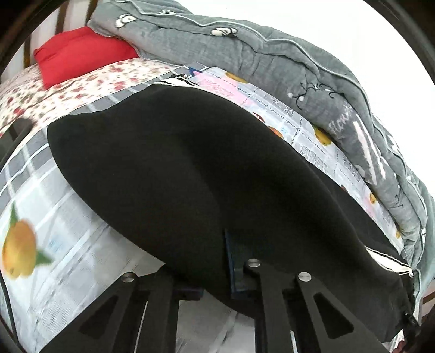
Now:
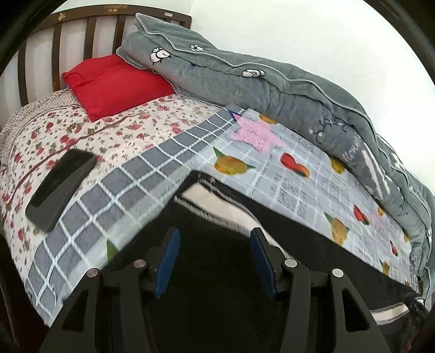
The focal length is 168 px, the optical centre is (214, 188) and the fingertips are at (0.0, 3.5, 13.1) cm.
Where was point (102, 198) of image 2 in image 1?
[21, 161]
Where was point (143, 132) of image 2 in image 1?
[83, 92]
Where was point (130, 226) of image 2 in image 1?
[30, 189]
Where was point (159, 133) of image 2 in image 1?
[99, 92]
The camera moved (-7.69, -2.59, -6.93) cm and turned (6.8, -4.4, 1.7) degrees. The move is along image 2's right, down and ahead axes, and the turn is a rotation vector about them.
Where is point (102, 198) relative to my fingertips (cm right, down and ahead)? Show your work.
Match in image 1: (21, 161)
Lens distortion: too large to triangulate
Depth by eye ~ 17.6 cm
Right of the camera ~ -14.1 cm
Down from the camera ~ 1.2 cm
Offset = (right, down, depth) - fingertips = (-14.1, 1.2, 17.6) - (0.0, 3.5, 13.1) = (-14.1, -2.3, 4.5) cm
Between the fingers? no
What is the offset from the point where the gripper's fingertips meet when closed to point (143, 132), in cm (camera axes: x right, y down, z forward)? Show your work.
Match in image 1: (83, 92)
Lens distortion: too large to triangulate
Depth by eye ~ 28.6 cm
Right of the camera ~ -13.6 cm
Down from the camera ~ -10.8 cm
Offset = (right, down, depth) - fingertips = (-13.6, -10.8, 28.6) - (0.0, 3.5, 13.1) = (-13.6, -14.3, 15.5) cm
Between the fingers? no
